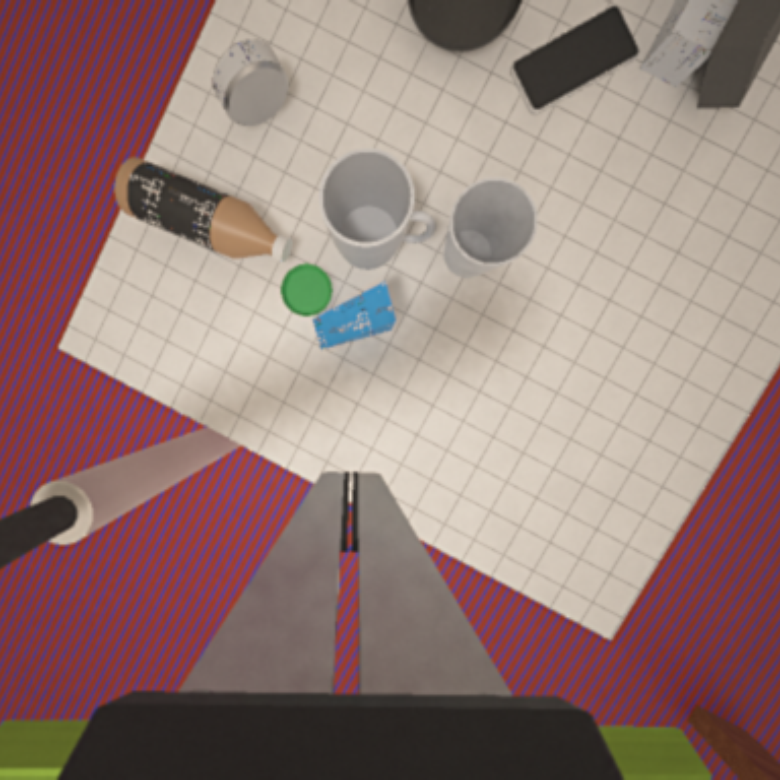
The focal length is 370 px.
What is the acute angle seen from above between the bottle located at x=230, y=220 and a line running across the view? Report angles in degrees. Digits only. 23
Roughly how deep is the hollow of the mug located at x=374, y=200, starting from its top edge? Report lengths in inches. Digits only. 4.3
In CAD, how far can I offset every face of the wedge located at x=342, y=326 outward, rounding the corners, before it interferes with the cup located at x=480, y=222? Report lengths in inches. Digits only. 3.2
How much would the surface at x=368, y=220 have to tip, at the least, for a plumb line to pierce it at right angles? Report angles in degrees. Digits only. 0
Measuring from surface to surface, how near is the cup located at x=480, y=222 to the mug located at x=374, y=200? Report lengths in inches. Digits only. 0.5
